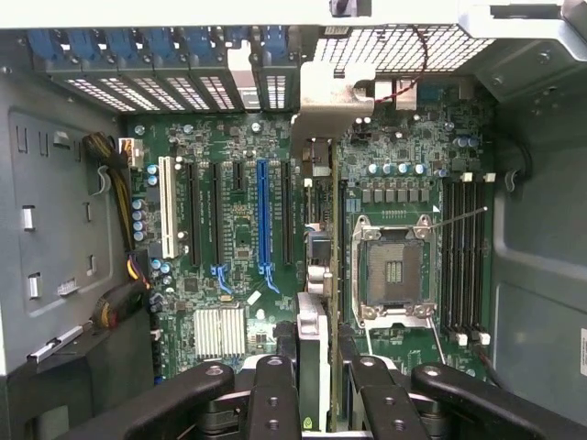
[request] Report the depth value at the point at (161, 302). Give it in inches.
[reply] 12.7 in
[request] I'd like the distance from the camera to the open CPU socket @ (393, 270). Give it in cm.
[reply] 32.7 cm
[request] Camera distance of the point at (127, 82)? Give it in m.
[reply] 0.225 m
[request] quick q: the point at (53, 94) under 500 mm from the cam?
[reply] yep
